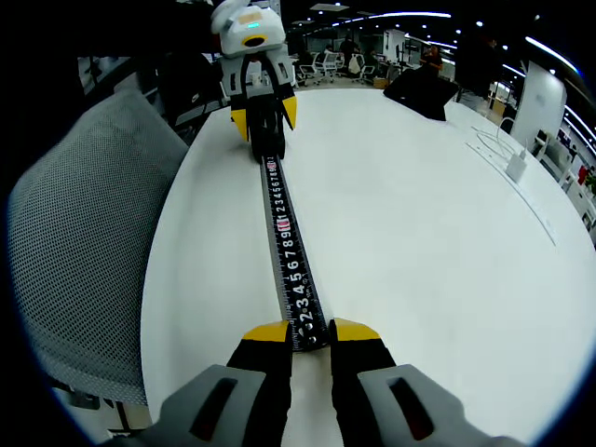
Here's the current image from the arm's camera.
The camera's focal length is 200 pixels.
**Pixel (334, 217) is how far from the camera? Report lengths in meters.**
0.189 meters

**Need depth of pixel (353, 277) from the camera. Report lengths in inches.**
5.9 inches

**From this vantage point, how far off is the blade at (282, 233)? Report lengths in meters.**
0.169 meters

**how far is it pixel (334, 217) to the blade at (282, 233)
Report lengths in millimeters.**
54 millimeters

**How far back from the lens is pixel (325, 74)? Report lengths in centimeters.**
331.4 centimeters

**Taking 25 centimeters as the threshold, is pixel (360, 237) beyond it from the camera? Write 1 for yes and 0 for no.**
0

